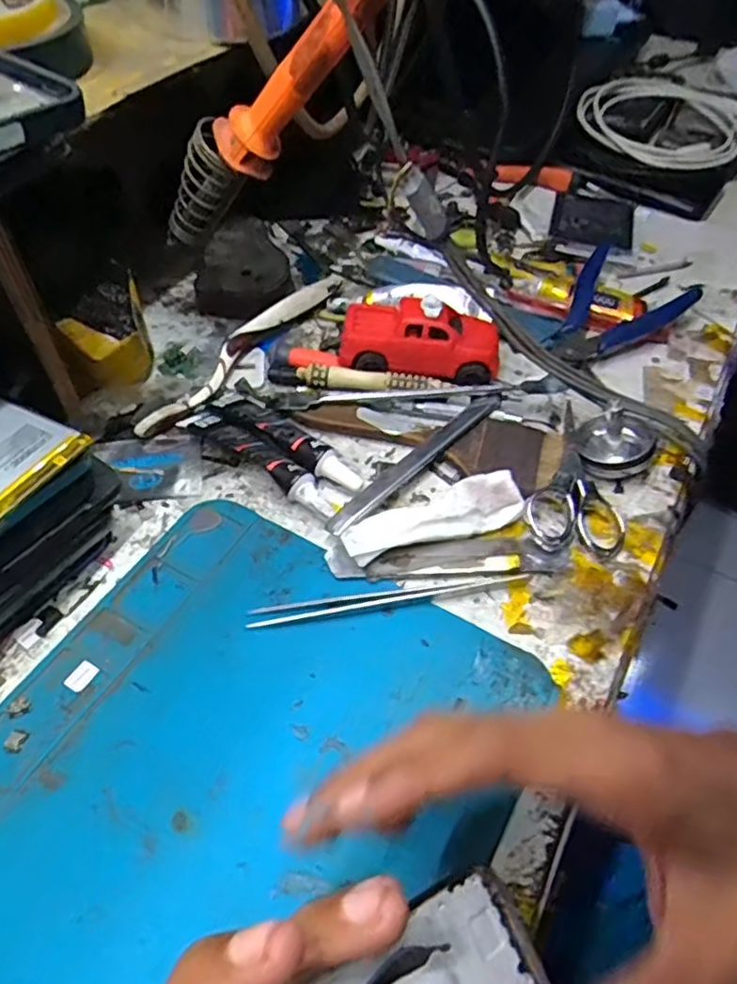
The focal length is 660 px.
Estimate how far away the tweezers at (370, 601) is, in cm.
30.5
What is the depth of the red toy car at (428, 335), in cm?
39.2
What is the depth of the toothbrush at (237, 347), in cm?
40.3
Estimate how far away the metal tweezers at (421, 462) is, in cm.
35.0
